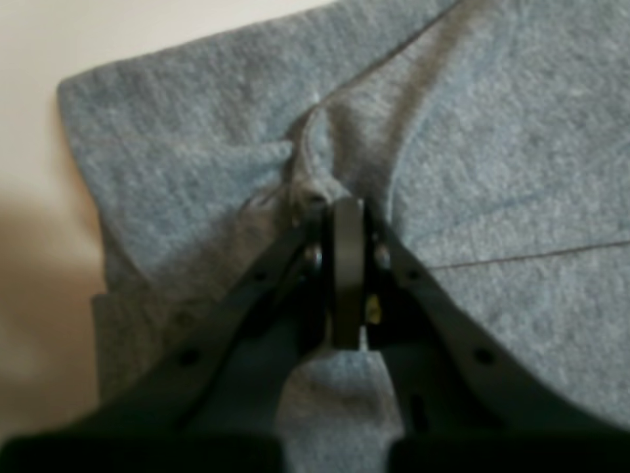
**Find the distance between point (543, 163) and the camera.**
approximately 0.127 meters

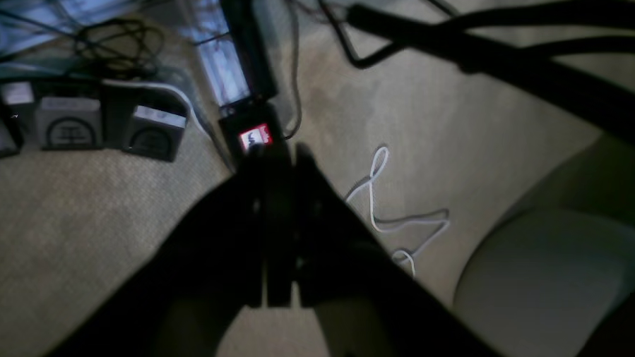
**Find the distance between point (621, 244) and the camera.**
approximately 1.018 meters

